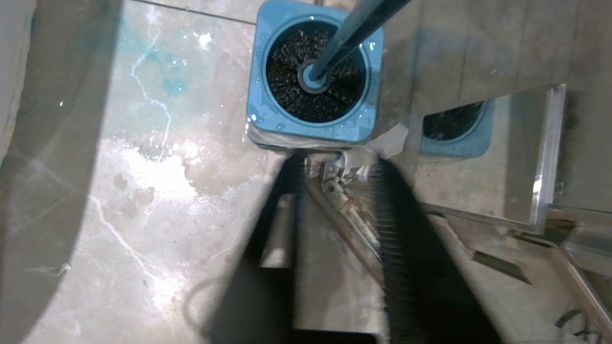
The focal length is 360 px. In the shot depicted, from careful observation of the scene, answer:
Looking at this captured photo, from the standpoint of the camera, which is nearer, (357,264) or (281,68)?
(281,68)

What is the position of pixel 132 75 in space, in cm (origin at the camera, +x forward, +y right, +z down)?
(41.9, -20.5, -11.4)

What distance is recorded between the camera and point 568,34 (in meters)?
0.523

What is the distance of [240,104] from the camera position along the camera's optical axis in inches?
17.48

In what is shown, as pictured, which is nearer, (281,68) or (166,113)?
(281,68)

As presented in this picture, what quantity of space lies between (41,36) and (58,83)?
0.055m

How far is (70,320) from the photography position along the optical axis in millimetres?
408

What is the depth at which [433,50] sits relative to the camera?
0.480 meters

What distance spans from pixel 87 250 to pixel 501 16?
24.42 inches

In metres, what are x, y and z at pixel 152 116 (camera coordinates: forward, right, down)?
(0.424, -0.184, -0.065)

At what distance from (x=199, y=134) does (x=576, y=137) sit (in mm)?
538

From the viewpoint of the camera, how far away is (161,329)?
42.7cm

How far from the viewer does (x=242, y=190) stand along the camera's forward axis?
0.447 m

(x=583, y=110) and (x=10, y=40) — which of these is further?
(x=583, y=110)

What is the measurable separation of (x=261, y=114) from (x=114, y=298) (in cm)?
30.8

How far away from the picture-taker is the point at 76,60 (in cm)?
40.8

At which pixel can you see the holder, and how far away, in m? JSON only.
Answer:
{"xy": [262, 122], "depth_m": 0.278}

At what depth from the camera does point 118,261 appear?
16.37 inches
